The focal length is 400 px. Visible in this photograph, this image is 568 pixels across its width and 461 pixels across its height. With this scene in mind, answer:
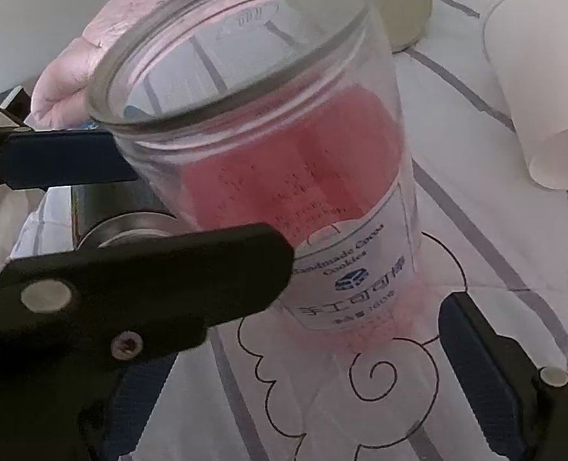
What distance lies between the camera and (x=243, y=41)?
9.5 centimetres

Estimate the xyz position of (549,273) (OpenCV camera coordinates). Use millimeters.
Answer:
(111, 21, 143)

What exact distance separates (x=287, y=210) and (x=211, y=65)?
0.146ft

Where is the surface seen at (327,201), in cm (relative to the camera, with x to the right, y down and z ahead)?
(0.9, -0.6, 8.4)

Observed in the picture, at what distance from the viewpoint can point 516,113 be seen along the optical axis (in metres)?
0.159

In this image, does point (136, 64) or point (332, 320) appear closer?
point (136, 64)

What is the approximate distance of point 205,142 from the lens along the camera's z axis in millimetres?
69

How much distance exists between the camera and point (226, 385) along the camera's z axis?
0.169 metres

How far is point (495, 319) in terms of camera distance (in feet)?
0.471

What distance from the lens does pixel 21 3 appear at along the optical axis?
192.7 centimetres

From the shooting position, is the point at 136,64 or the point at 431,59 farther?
the point at 431,59

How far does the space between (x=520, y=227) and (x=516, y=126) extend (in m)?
0.048

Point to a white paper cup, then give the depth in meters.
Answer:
(560, 92), 0.129 meters

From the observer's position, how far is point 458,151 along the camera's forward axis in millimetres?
192

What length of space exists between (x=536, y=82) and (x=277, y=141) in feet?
0.453

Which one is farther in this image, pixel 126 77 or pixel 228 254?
pixel 126 77

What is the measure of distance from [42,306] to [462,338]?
0.093m

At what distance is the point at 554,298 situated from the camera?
13.6 centimetres
